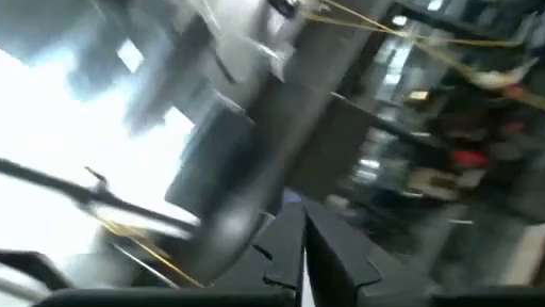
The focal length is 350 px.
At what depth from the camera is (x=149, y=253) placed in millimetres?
3559

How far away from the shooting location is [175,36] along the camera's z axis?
283.6 centimetres

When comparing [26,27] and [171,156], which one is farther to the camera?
[171,156]

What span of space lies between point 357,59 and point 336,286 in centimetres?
370.9

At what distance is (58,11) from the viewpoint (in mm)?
2172

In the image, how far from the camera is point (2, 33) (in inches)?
78.82

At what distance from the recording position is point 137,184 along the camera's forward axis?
309.3 cm

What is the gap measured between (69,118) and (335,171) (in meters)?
2.333

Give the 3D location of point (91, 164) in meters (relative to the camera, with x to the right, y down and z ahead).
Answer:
(-1.429, 0.088, 2.706)

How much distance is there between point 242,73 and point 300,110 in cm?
70.8

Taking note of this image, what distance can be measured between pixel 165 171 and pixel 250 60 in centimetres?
138.7

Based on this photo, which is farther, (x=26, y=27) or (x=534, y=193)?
(x=534, y=193)

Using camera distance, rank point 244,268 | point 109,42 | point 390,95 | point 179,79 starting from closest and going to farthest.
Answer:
1. point 244,268
2. point 109,42
3. point 179,79
4. point 390,95

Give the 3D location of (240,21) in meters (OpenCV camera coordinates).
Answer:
(-0.305, -1.236, 3.248)

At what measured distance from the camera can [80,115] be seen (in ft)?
8.248

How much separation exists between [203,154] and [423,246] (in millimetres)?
2232

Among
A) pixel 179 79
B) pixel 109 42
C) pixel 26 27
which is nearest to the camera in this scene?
pixel 26 27

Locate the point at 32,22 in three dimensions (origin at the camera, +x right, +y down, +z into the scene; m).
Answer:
(-1.462, -0.793, 2.089)

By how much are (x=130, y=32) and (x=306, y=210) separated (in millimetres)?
2838

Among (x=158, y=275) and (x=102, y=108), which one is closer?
(x=102, y=108)

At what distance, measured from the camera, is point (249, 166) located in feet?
11.839

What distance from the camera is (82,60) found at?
2.386 meters

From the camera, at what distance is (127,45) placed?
257.7 cm
